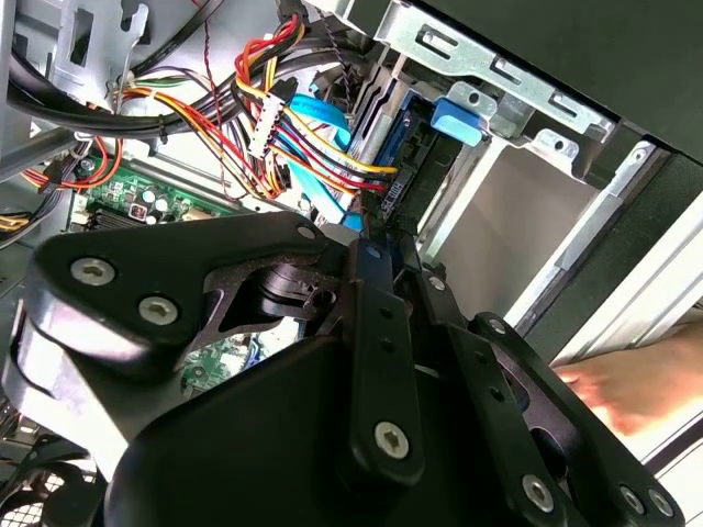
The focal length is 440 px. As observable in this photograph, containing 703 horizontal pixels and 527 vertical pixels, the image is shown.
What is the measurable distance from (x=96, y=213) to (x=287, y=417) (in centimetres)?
29.3

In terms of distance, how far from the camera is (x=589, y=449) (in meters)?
0.089

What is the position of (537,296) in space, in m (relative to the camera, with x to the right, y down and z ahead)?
(0.075, 0.014, 0.173)

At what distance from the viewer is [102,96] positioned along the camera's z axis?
232mm

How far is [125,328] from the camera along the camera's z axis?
0.213 feet

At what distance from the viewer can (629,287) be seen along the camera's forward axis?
386 millimetres

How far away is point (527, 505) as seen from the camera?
0.206 ft

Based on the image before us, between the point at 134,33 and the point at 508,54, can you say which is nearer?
the point at 508,54

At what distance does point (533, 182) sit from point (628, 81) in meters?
0.102

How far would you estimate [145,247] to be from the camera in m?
0.081

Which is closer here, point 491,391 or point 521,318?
point 491,391

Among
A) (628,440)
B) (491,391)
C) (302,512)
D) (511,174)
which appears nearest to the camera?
(302,512)

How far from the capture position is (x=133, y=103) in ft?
0.960

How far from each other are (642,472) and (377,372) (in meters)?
0.061

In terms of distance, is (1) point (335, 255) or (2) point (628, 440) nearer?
(1) point (335, 255)

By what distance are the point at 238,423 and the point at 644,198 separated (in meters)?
0.153

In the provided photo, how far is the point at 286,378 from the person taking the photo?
77 mm

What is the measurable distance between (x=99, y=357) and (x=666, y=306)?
472mm

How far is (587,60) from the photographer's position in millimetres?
127

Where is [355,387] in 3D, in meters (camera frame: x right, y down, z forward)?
(0.001, 0.021, 0.072)

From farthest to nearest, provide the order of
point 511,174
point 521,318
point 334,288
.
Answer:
point 511,174
point 521,318
point 334,288

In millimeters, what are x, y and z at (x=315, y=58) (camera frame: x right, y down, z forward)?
(-17, -102, 217)
